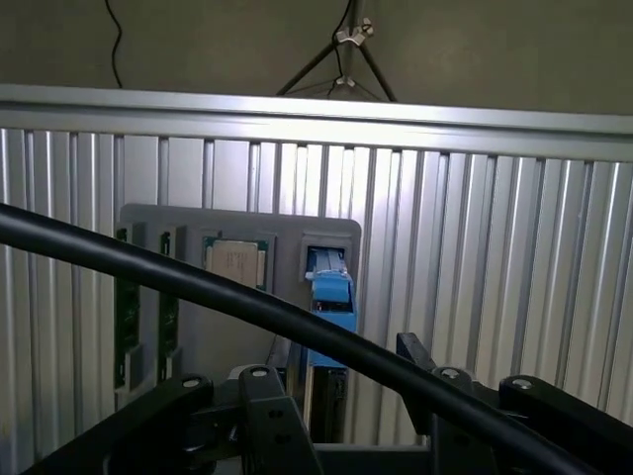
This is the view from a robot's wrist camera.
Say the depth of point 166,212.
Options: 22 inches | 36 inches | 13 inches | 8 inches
13 inches
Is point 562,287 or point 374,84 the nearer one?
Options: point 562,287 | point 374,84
point 562,287
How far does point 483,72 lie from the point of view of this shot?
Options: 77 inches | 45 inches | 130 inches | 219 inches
45 inches
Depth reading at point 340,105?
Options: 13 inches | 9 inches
13 inches
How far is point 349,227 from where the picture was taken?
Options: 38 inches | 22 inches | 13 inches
13 inches
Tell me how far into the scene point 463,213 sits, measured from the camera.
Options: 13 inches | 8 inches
13 inches
